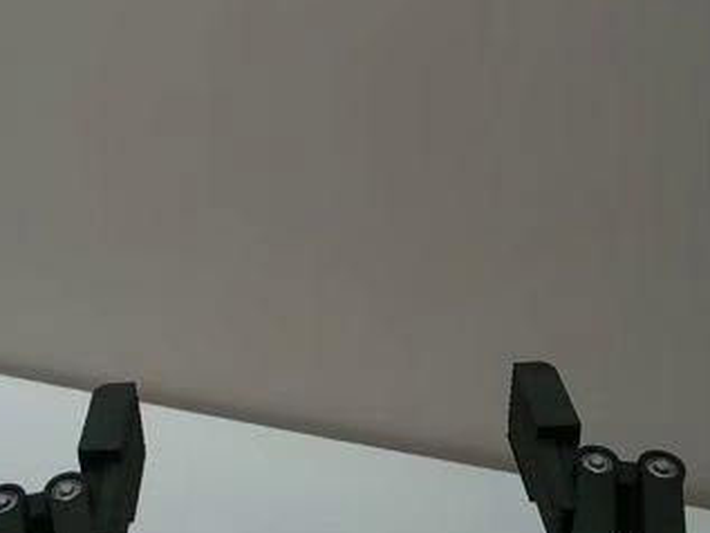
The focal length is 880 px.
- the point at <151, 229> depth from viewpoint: 456 millimetres
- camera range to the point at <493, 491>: 461 millimetres
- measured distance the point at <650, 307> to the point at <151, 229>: 251 millimetres
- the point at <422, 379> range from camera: 472 millimetres
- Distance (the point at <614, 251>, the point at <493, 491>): 138 millimetres
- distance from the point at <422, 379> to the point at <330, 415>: 58 millimetres
